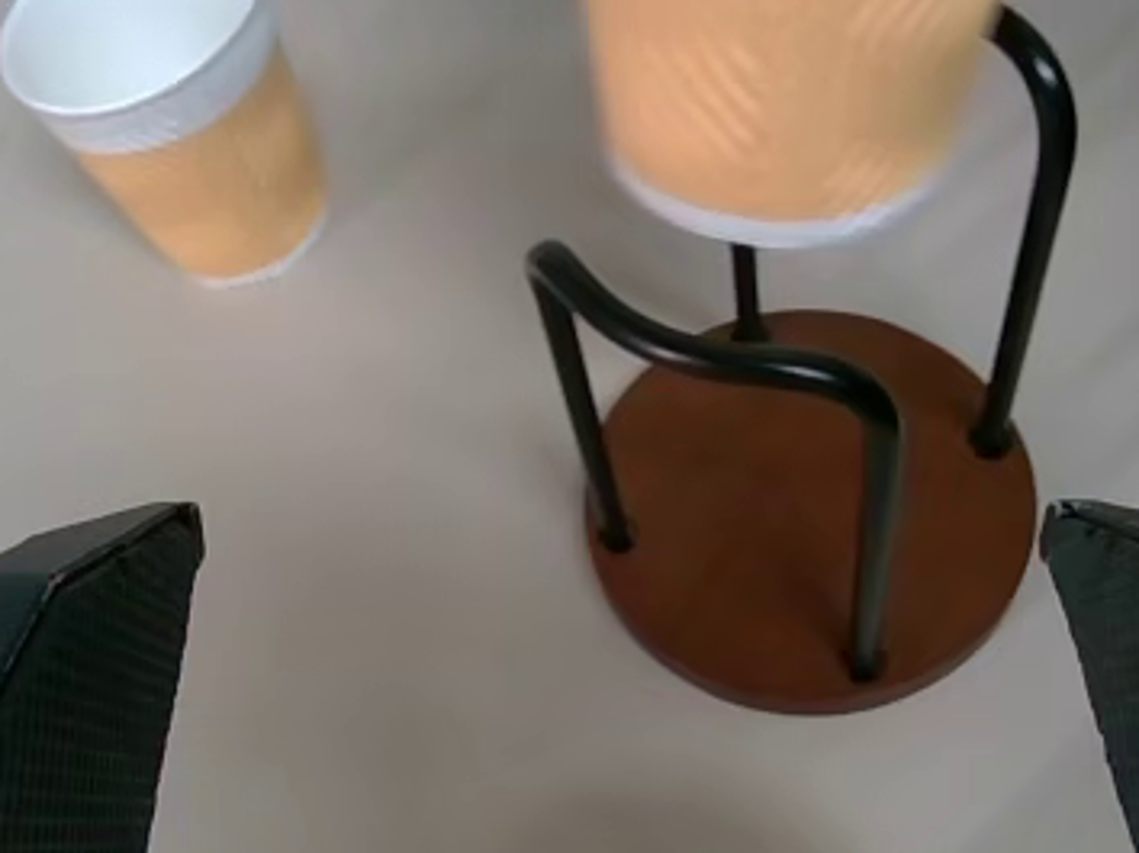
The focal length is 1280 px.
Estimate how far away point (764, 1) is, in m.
0.163
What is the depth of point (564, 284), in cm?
20.3
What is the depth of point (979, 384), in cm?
30.3
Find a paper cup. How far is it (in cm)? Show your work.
Pixel: (139, 43)
Edges: (98, 181), (275, 16)
Apparent size = √((275 - 98)² + (181 - 16)²) = 242 px
Physical size ≈ 6.4 cm
Depth = focal length × physical size / apparent size = 1280 × 6.4 / 242 = 33.9 cm
